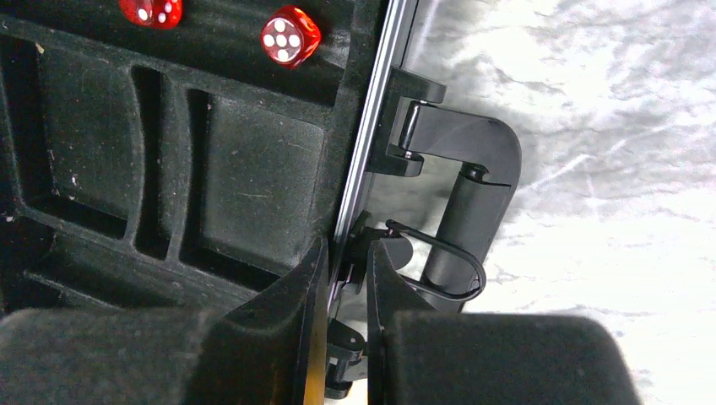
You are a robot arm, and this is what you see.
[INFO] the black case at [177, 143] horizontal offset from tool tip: left 0.09 metres
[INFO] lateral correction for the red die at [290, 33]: left
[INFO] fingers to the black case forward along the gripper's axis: 0.06 metres
